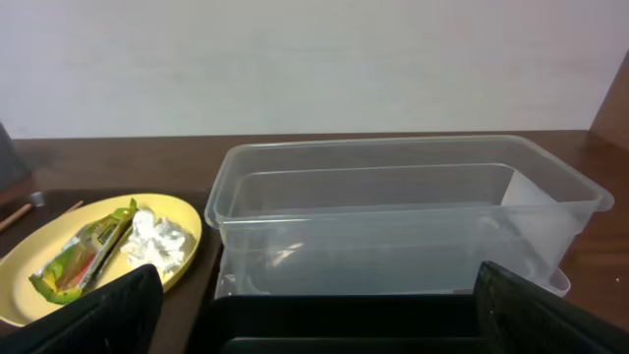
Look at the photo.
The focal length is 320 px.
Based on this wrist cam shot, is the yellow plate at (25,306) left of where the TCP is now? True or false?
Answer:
true
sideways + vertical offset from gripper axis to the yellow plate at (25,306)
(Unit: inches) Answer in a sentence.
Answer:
The gripper should go 10.0 in to the left and 5.9 in down.
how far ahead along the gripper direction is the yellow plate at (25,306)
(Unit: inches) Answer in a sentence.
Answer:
To be level with the yellow plate at (25,306), the gripper must still advance 5.2 in.
